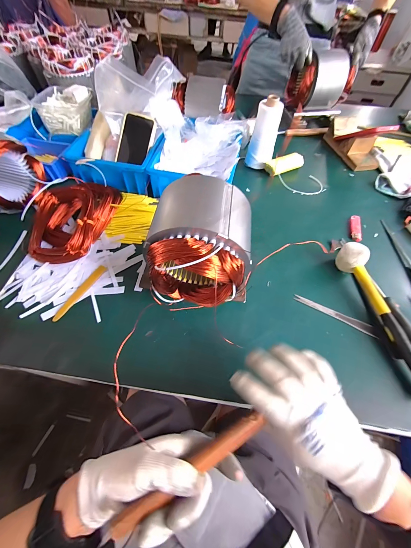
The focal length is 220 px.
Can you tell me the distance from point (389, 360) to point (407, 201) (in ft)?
1.578

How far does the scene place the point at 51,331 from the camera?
39.1 cm

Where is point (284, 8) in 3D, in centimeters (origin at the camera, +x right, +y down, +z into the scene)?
(23.4, -78.1, 65.3)

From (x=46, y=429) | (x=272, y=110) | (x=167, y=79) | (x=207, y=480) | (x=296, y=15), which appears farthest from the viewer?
(x=46, y=429)

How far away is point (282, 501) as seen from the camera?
398mm

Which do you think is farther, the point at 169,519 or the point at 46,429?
the point at 46,429

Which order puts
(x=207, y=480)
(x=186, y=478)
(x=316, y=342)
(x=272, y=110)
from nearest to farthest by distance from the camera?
(x=186, y=478), (x=207, y=480), (x=316, y=342), (x=272, y=110)

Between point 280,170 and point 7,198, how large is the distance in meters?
0.666

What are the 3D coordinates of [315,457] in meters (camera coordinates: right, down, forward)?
(0.116, 0.194, 0.233)

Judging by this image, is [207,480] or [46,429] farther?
[46,429]

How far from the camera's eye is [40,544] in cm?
22.0

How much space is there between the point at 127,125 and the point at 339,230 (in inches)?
23.09

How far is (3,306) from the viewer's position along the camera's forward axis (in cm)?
40.1

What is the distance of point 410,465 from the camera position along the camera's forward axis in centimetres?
86.6

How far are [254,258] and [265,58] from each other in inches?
37.72

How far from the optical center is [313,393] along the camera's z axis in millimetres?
250

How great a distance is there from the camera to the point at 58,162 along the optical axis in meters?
0.541

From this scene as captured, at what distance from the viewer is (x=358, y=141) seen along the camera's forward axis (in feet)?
2.216

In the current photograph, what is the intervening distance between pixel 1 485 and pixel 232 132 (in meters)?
1.474

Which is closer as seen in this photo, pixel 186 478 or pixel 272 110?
pixel 186 478

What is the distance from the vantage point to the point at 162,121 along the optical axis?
0.563 metres

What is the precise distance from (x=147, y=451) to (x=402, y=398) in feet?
1.343

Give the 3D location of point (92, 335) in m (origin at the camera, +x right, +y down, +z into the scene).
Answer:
(-0.198, 0.108, 0.387)
